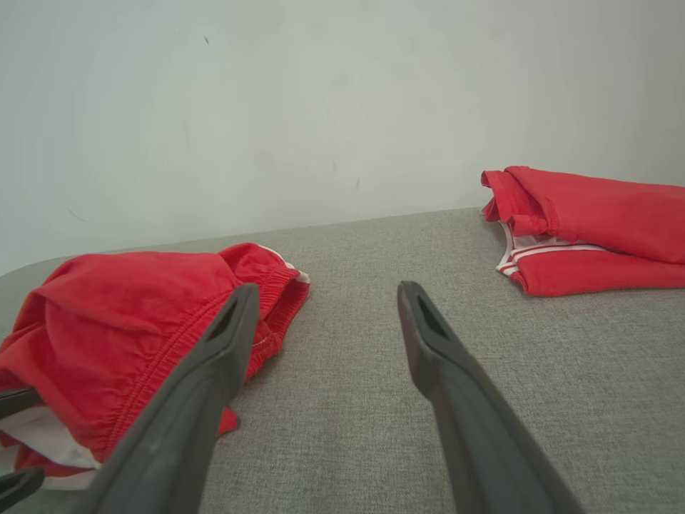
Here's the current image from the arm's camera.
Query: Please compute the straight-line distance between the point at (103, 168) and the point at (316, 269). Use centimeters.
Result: About 51.3 centimeters, straight-line.
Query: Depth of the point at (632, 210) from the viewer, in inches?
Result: Estimated at 10.5 inches.
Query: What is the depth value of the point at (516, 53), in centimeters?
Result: I'd estimate 44.6 centimeters.
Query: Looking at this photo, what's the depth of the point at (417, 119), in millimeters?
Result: 503 millimeters or so.
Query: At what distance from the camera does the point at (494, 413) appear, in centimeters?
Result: The point at (494, 413) sits about 6.6 centimeters away.
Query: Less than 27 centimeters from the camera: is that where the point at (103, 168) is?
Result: no
